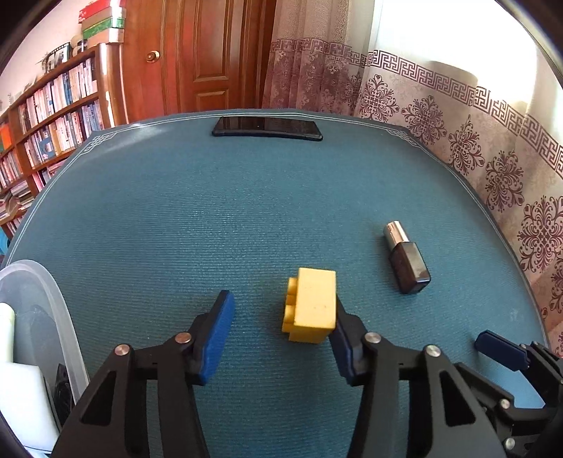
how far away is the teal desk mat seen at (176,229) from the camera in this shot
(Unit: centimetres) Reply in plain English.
Looking through the camera, the teal desk mat seen at (176,229) is about 15.9 cm away.
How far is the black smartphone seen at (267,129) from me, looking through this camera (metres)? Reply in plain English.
Along the camera's viewing axis, the black smartphone seen at (267,129) is 0.285 m out.
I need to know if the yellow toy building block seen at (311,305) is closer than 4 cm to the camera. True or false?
false
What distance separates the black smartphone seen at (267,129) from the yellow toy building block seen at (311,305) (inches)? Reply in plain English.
The black smartphone seen at (267,129) and the yellow toy building block seen at (311,305) are 10.7 in apart.
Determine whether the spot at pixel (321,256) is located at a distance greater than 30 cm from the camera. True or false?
false
